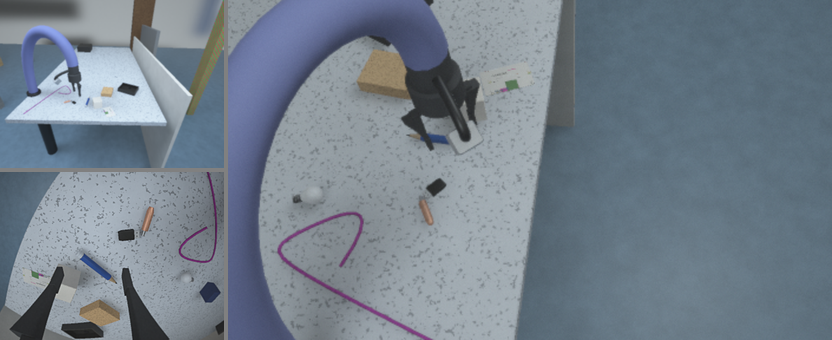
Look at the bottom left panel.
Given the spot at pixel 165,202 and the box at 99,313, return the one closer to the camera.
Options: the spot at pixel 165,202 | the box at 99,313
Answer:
the spot at pixel 165,202
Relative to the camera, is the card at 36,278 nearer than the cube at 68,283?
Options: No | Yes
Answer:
No
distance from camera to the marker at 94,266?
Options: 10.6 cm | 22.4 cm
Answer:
22.4 cm
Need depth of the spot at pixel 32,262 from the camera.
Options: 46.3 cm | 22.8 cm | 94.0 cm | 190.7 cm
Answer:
22.8 cm
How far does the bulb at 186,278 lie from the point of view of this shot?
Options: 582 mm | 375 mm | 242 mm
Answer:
242 mm
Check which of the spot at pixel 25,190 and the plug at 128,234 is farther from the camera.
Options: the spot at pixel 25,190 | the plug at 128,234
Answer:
the spot at pixel 25,190
